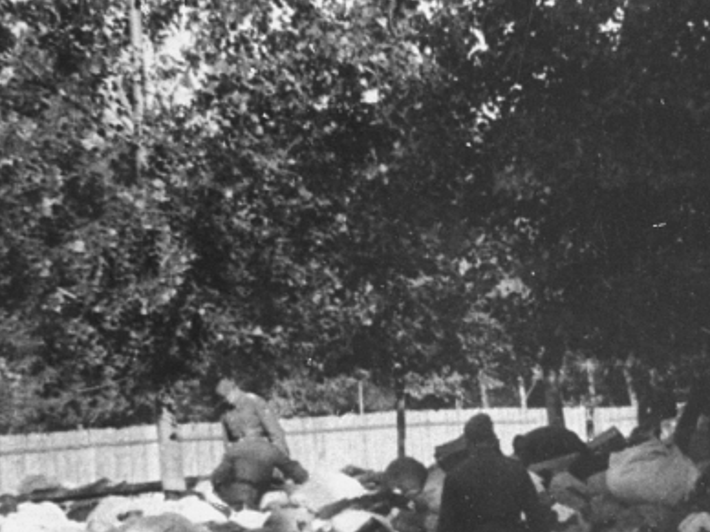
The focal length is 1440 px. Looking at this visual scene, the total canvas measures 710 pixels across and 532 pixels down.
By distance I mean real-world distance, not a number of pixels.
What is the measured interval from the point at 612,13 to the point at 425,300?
3.05 m

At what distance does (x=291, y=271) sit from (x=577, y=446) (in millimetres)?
3123

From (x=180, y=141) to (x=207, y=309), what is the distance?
57.5 inches

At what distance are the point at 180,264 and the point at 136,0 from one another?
247 cm

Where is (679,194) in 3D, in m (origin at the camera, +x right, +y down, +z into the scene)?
(2.57, -0.56, 11.54)

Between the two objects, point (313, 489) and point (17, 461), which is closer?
point (313, 489)

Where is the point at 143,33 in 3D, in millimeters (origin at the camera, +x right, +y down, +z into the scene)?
(-1892, -2074, 12898)

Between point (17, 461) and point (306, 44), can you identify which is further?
point (17, 461)

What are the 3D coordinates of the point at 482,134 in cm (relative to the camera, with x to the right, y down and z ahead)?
(107, -111, 1226)

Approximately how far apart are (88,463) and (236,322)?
25.8ft

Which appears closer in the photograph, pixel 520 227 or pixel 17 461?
pixel 520 227

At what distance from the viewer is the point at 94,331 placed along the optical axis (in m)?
12.1

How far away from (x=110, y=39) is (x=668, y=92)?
492cm

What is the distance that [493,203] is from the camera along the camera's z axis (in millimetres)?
12215

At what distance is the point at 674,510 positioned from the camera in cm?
1136

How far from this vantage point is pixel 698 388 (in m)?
12.8

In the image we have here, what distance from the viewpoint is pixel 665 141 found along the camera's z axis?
37.4ft

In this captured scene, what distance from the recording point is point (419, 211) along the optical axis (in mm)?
12424

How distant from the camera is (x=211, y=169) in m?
12.2

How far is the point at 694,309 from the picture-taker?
11.8 meters

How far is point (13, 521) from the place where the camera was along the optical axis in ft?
27.0
